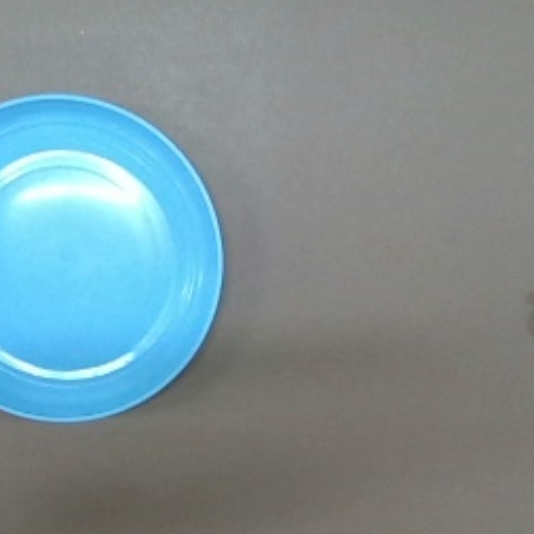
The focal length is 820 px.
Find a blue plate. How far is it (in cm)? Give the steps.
Pixel: (60, 241)
Edges: (60, 96), (60, 421)
Size in the image = 421 − 96 = 325 px
Actual size ≈ 19.8 cm
Depth = focal length × actual size / size in the image = 820 × 19.8 / 325 = 50.0 cm
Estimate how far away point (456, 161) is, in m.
0.514
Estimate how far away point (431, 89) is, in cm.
50.4
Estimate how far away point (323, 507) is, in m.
0.560
